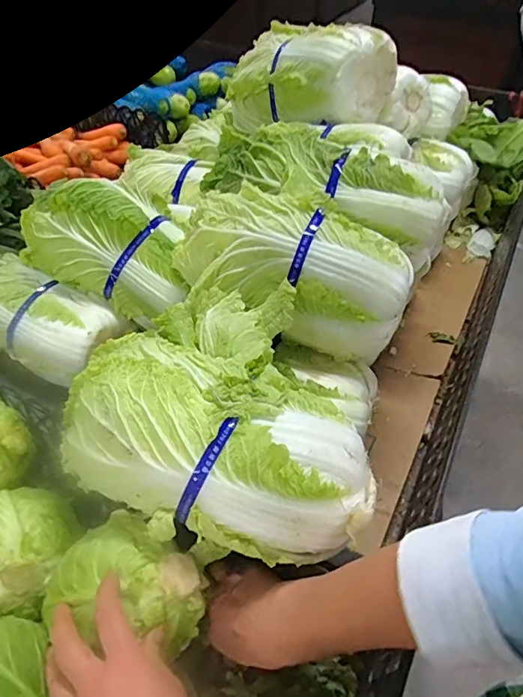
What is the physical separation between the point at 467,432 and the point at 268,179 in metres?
1.280

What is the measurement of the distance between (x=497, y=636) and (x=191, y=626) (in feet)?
0.846

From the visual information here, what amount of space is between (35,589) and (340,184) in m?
0.575

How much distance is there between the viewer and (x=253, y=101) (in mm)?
920

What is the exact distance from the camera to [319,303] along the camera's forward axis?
0.537 metres

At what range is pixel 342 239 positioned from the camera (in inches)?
21.18

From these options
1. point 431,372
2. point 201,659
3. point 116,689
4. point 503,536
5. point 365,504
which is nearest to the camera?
point 503,536

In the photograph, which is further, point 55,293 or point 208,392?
point 55,293

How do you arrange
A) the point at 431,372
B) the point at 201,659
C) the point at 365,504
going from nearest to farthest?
1. the point at 365,504
2. the point at 201,659
3. the point at 431,372

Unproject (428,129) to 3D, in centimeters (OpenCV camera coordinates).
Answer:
(35.6, -46.6, 101.3)

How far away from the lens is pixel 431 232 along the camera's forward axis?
630 millimetres

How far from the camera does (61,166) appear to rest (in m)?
1.101

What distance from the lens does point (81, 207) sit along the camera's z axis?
2.098ft

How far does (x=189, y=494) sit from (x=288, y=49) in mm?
810

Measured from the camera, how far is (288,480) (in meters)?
0.391

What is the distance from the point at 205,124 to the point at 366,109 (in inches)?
14.04

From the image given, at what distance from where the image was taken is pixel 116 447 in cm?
41.2

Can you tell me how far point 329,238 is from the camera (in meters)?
0.537

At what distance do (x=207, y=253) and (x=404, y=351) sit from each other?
386mm

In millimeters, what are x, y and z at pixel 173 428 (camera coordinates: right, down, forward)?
(-74, 67, 403)

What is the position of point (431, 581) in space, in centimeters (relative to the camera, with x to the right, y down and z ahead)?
(10.6, 14.5, 29.6)

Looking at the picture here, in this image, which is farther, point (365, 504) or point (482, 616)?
point (365, 504)

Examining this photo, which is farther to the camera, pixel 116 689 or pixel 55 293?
pixel 55 293
